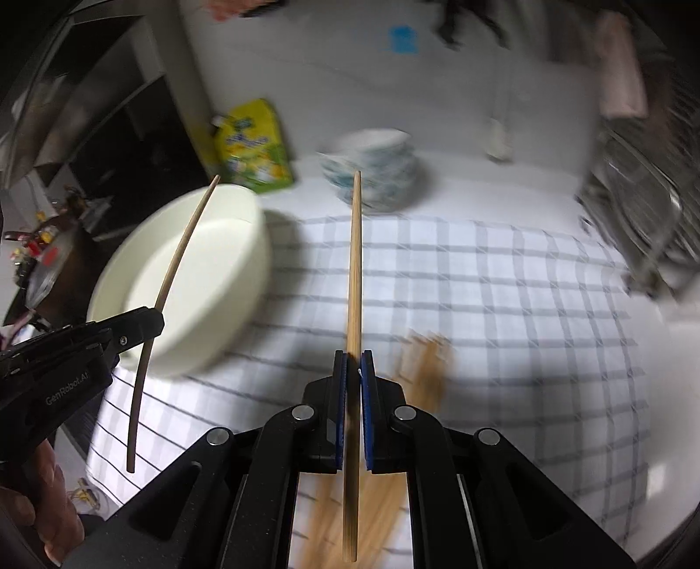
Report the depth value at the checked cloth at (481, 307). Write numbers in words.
ten inches
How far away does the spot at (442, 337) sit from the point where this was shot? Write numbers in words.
ten inches
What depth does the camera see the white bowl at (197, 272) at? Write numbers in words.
thirteen inches
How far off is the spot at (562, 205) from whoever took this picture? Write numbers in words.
thirteen inches
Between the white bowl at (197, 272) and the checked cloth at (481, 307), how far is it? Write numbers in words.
fourteen inches
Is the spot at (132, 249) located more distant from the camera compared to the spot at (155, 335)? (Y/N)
Y
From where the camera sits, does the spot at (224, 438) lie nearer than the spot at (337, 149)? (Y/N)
Y
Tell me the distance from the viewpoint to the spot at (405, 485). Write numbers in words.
seven inches
